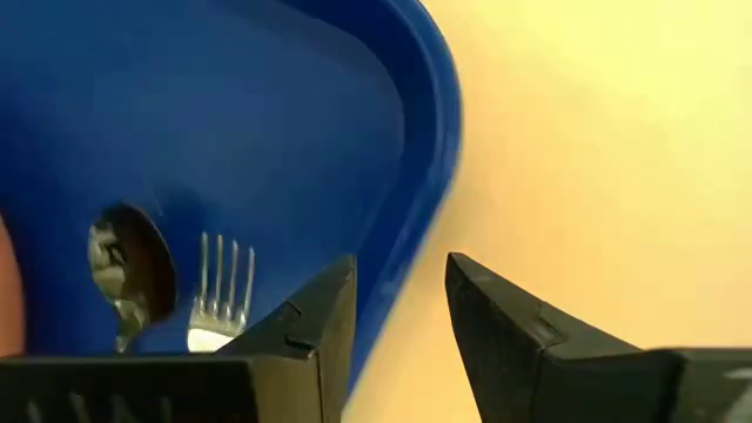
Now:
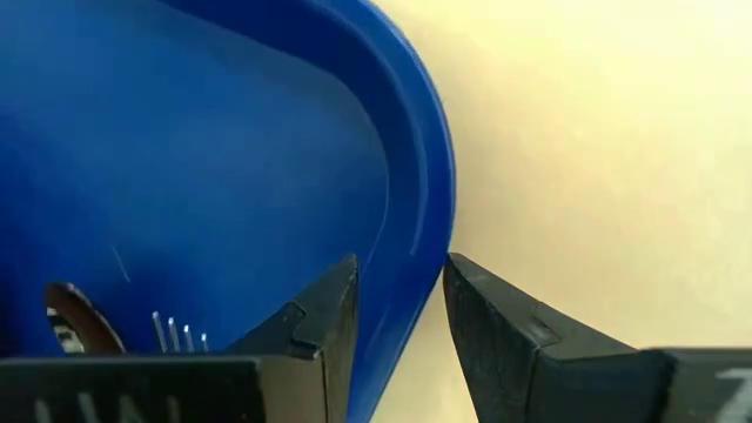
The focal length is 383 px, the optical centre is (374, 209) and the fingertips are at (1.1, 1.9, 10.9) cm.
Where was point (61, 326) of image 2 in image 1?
[116, 250]
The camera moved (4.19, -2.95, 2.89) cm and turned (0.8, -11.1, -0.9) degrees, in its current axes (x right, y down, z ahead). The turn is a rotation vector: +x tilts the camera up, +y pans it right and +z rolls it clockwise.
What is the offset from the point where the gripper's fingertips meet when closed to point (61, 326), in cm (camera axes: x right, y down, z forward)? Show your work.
In image 1: (116, 250)
Lens distortion: small
Without the rotation = (116, 250) rotated by (-0.8, 11.1, 0.9) degrees = (212, 248)
Shift in x = 212 − 61 = 151 px
Pixels from centre = 212 − 374 = -162 px
Depth = (focal length × move right − pixels from centre × move ahead) / shift = (383 × 4.19 − (-162) × 2.89) / 151 = (1604.77 − (-468.18)) / 151 = 2072.95 / 151 = 13.7 cm
Right of the camera ≈ -11.4 cm
Down from the camera ≈ 4.2 cm
From the fingertips = (right, down, depth) − fingertips = (-11.4, 4.2, 13.7) − (1.1, 1.9, 10.9) = (-12.5, 2.3, 2.8) cm
Between the fingers? no
